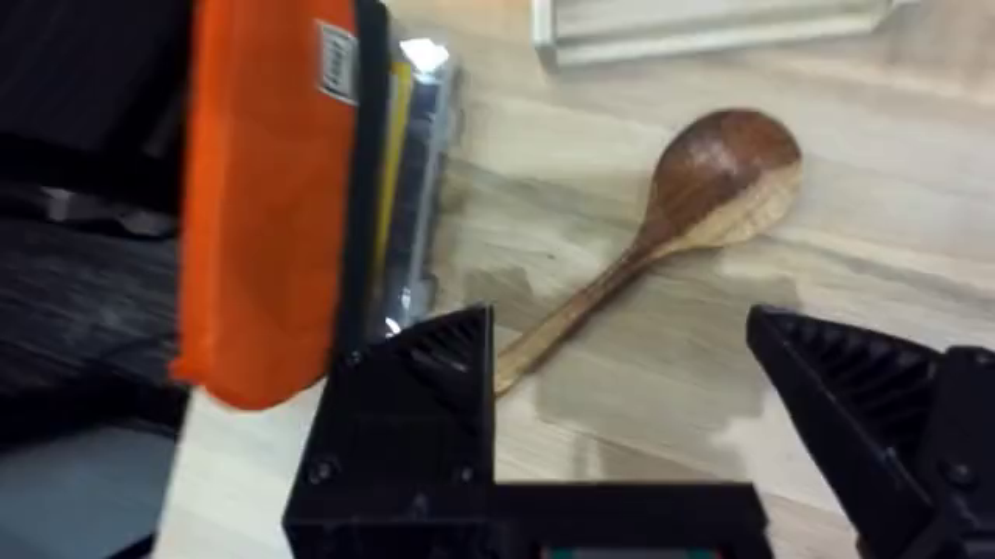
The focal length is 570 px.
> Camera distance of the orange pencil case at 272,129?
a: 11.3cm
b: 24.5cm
b
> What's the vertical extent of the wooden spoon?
1.7cm
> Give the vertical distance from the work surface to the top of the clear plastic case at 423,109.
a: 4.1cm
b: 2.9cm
a
